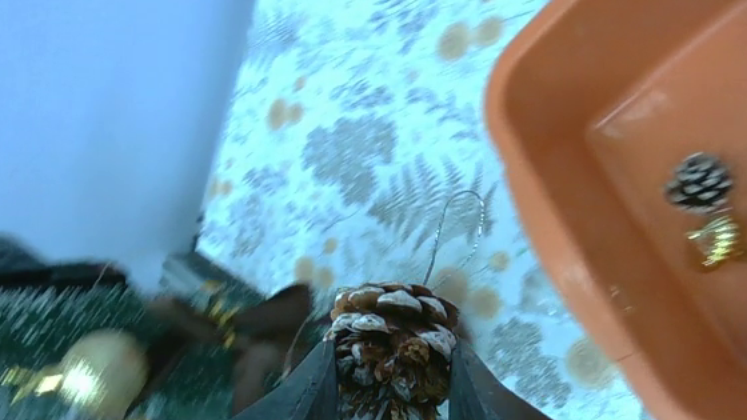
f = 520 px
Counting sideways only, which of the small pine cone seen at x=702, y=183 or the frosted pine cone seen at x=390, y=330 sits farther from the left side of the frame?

the small pine cone

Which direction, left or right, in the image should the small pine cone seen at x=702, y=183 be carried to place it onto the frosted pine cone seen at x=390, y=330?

left

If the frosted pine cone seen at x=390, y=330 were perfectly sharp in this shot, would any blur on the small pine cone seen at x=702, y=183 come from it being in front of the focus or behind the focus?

behind the focus

